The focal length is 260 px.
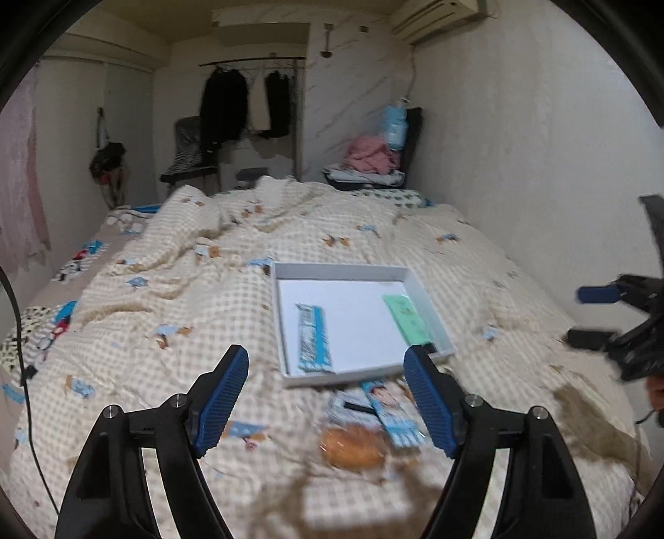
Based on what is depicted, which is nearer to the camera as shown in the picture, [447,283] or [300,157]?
[447,283]

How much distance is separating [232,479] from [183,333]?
0.208m

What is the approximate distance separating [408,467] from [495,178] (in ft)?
3.310

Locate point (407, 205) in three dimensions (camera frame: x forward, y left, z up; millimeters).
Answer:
(1140, -396, 371)

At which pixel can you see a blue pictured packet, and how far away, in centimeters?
[392, 413], 26.5 centimeters

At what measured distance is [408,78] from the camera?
4.094 ft

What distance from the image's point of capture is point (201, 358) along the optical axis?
0.971ft

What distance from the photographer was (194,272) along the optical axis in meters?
0.443

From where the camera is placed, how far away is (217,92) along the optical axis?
1485 millimetres

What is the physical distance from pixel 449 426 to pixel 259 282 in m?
0.372

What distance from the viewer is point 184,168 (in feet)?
5.705

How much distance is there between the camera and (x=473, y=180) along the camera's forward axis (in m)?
0.905

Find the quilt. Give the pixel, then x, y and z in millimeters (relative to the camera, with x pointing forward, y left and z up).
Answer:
(174, 290), at (411, 276, -13)

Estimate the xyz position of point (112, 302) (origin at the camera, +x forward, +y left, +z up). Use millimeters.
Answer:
(359, 403, -37)

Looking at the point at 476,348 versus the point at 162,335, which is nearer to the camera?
the point at 162,335

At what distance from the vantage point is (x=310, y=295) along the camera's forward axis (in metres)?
0.419

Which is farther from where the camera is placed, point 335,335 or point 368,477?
point 335,335

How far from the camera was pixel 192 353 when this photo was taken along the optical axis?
11.59 inches

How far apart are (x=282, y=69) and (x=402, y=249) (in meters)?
2.062

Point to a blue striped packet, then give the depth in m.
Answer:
(314, 339), 0.327 m
